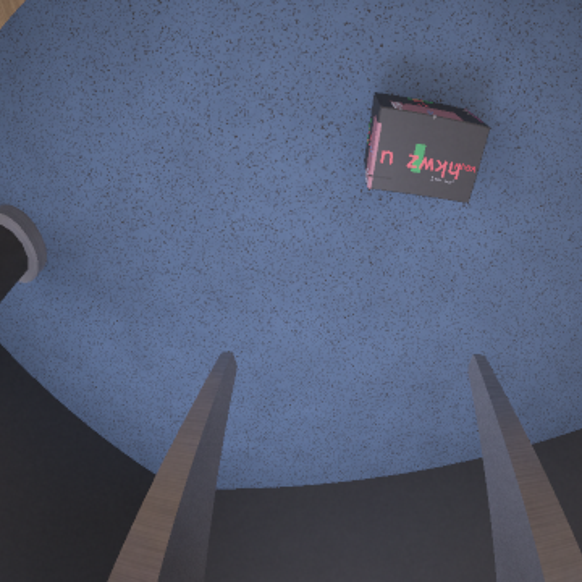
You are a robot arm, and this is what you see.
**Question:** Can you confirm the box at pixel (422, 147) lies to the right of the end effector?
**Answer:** Yes.

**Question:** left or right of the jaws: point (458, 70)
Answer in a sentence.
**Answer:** In the photo, point (458, 70) is found to the right of the gripper.

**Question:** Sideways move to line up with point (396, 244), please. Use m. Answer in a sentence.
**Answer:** Measured sideways from the fingers, the position of point (396, 244) is 0.037 meters right.

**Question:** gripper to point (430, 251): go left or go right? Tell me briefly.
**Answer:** Relative to the gripper, point (430, 251) is on the right.

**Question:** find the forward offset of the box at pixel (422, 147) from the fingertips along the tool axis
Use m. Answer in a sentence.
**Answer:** Along the tool axis, the box at pixel (422, 147) sits beyond the tool tip by 0.141 meters.

